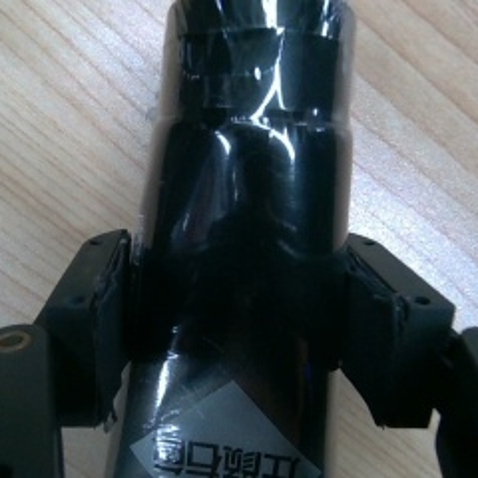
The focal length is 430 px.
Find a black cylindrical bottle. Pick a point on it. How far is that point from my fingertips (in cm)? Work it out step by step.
Where the fingertips would meet: at (224, 263), depth ≈ 11.2 cm
Black cylindrical bottle: at (236, 333), depth ≈ 7.4 cm
Ahead = object depth − fingertip depth = 7.4 − 11.2 = -3.8 cm
Right of the fingertips ≈ -0.1 cm
Down from the fingertips ≈ 1.0 cm
Total distance = √(ahead² + right² + down²) = √((-3.8)² + (-0.1)² + 1.0²) = 3.9 cm
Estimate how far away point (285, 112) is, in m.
0.072
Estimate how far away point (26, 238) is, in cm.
11.1
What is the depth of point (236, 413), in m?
0.074
